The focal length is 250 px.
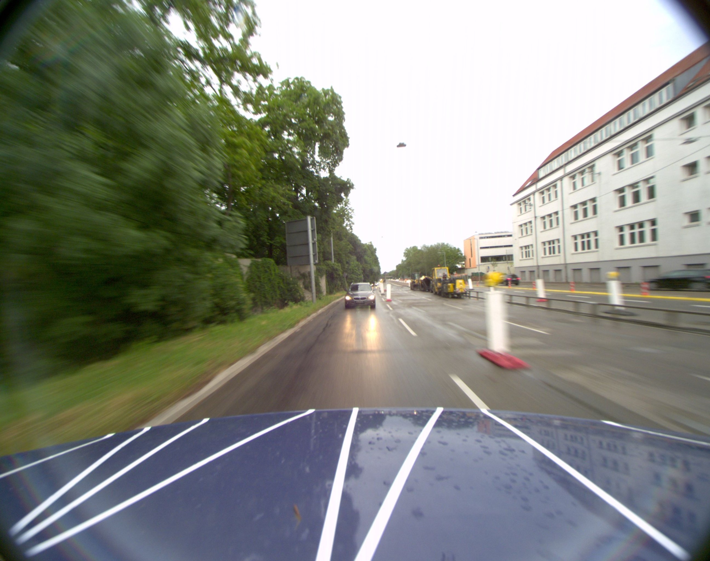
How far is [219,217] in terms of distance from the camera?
5.17 m

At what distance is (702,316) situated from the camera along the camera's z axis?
28.7ft

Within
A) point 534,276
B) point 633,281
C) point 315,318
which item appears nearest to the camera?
point 315,318

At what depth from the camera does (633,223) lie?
2394 cm

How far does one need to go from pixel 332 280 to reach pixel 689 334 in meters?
30.9

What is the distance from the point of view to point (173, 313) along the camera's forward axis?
6353 mm

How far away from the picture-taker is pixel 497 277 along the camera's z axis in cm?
6196

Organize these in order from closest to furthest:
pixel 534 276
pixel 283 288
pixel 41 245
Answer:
1. pixel 41 245
2. pixel 283 288
3. pixel 534 276

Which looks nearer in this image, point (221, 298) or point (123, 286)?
point (123, 286)

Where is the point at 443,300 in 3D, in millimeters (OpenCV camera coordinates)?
(7220, 1381, 20654)

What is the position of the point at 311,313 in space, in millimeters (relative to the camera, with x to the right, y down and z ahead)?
(-2138, 1409, 11787)

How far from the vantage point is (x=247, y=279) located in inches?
616

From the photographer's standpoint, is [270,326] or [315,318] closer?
[270,326]

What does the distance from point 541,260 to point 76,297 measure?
154 feet

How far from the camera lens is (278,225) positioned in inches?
862

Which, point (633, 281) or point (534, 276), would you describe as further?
point (534, 276)

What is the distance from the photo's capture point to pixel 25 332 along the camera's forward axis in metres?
4.93

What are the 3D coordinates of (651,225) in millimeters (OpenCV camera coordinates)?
(26974, -5310, 22777)

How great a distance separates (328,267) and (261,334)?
90.5 ft

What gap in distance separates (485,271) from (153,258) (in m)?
78.0

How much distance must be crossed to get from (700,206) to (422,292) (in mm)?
23196

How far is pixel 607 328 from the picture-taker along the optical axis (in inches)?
314

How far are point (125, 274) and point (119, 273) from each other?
0.14 m
